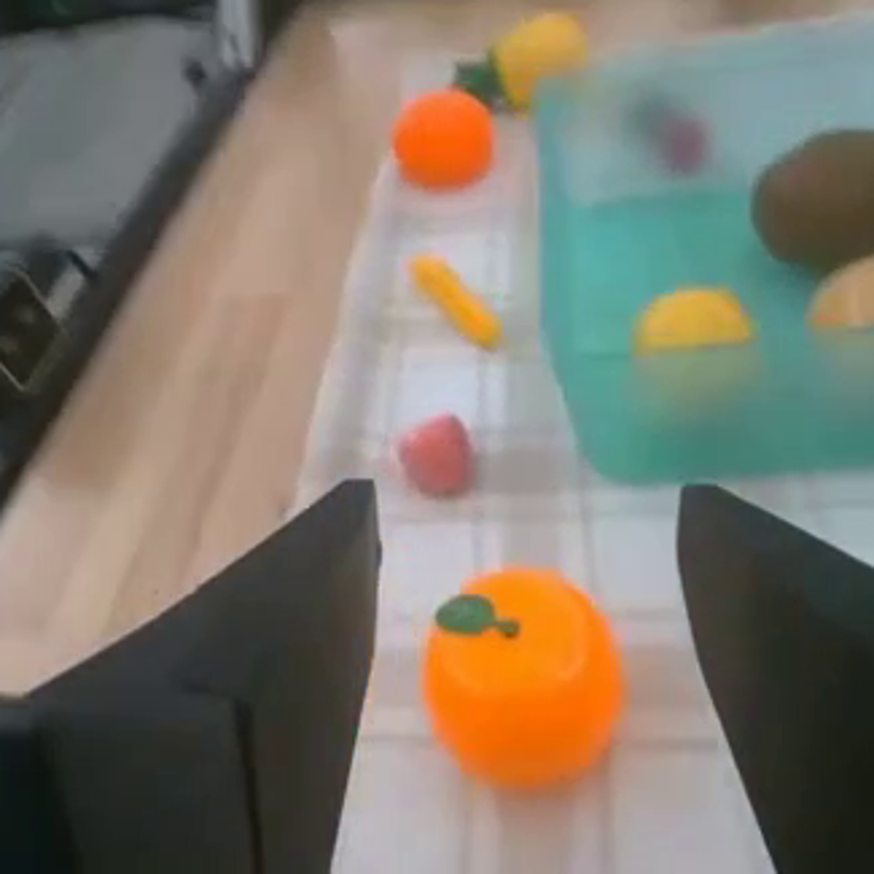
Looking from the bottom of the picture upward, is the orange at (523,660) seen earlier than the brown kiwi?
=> Yes.
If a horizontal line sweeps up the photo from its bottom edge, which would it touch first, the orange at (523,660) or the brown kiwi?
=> The orange.
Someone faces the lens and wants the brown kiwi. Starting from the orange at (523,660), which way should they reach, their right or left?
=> Left.
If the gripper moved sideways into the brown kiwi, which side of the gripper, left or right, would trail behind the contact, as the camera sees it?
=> Left.
